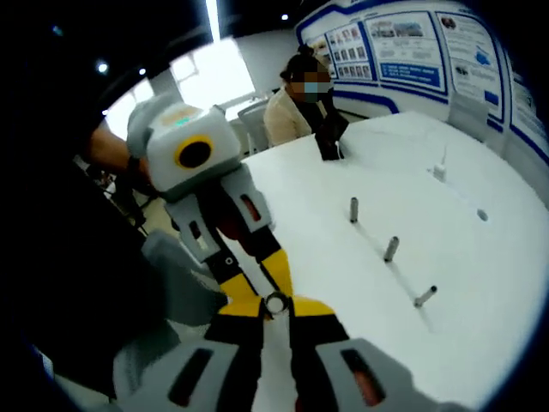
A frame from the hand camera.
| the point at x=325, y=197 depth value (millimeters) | 413 |
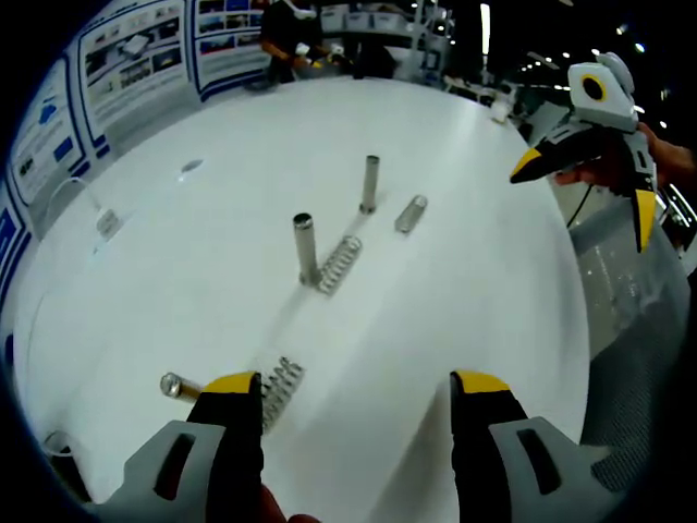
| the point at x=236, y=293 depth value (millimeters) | 158 |
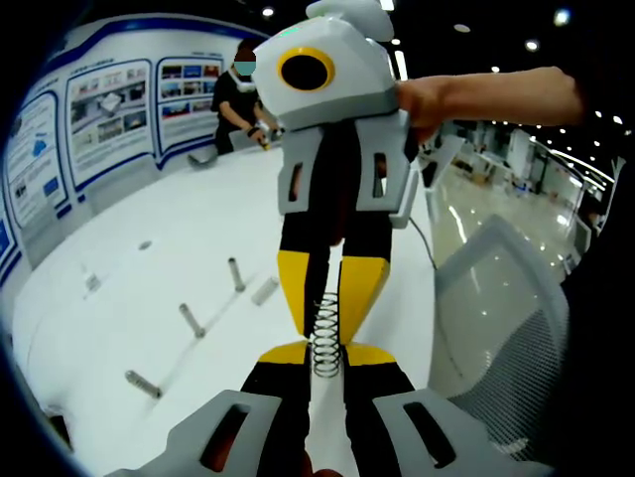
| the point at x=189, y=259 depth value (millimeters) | 345 |
